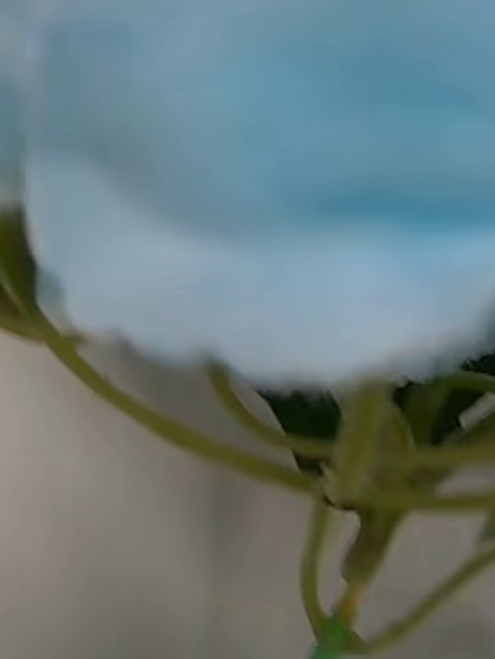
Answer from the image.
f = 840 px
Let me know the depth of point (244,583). 13.5 cm
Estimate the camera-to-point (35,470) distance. 14.3 cm
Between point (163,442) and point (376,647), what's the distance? 4.7 cm
